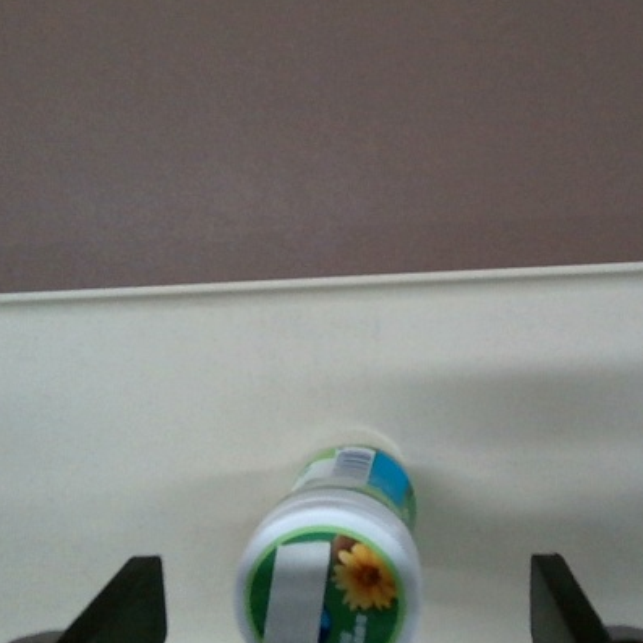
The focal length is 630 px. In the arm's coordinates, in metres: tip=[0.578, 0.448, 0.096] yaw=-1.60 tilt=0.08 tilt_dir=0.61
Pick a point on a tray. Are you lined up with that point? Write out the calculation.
Tray: at (570, 410)
Going straight down, the gripper lands at: (359, 528)
Gap right in the picture ≈ 0.078 m
Gap up in the picture ≈ 0.018 m
Picture right, in the arm's axes = (cos(yaw), sin(yaw)) = (cos(-1.60), sin(-1.60)) = (-0.029, -1.000)
Picture up, in the arm's axes = (-sin(yaw), cos(yaw)) = (1.000, -0.029)
Move = gap right × picture right + gap up × picture up = 0.078 × (-0.029, -1.000) + 0.018 × (1.000, -0.029) = (0.016, -0.079) m
New position = tip + move = (0.578, 0.448) + (0.016, -0.079) = (0.594, 0.369) m
Length of the move = √(0.016² + (-0.079)²) = 0.081 m
Lined up (within 0.02 m)? 0.081 ≥ 0.02, so no
